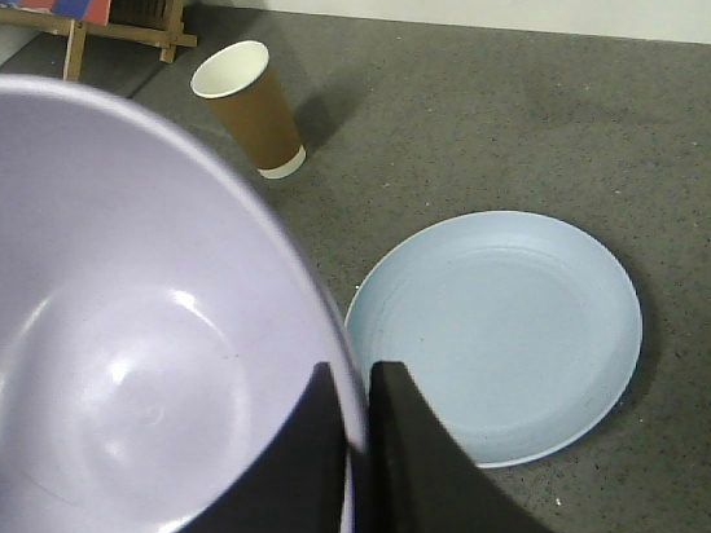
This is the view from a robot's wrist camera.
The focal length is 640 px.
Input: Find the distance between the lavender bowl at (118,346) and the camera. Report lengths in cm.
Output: 16.4
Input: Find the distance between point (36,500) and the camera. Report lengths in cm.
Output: 16.0
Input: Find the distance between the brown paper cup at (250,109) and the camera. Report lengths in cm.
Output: 64.8
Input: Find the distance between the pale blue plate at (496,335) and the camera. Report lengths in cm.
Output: 50.0
